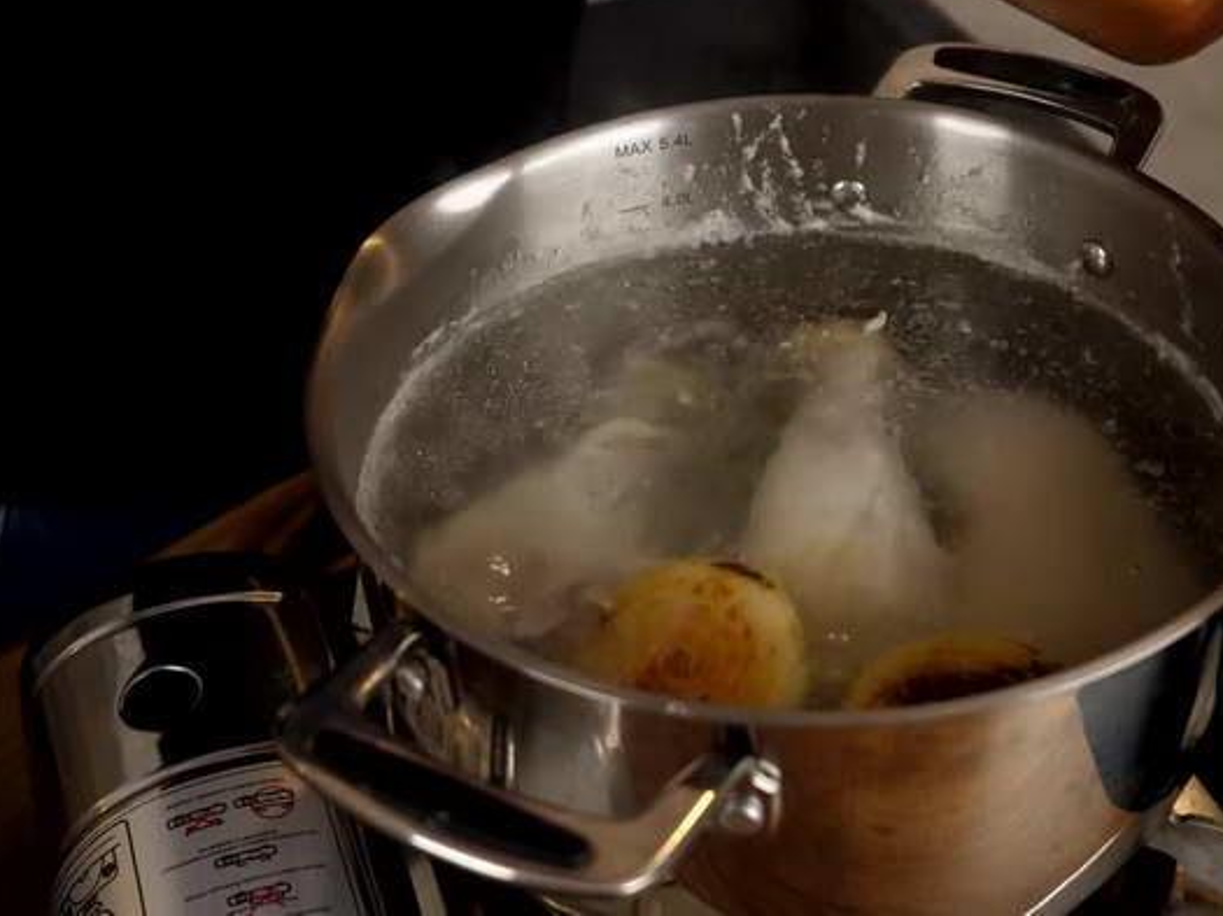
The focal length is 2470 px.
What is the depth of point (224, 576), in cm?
70.7
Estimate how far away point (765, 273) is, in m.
0.774
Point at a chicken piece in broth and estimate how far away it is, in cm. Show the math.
Position in the image: (846, 497)
Endpoints: (828, 322), (860, 649)
Apparent span = sqrt((860 - 828)**2 + (649 - 322)**2) = 329 px
Actual span ~ 9.2 cm
Distance from the camera = focal length * actual span / apparent span = 2470 * 9.2 / 329 = 69.1 cm
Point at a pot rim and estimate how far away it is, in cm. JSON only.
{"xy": [842, 716], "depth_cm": 54.0}
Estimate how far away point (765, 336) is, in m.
0.762
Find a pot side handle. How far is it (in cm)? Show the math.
Position in the image: (495, 812)
Endpoints: (280, 737), (737, 826)
Apparent span = sqrt((737 - 280)**2 + (826 - 737)**2) = 466 px
Actual span ~ 10.3 cm
Distance from the camera = focal length * actual span / apparent span = 2470 * 10.3 / 466 = 54.6 cm
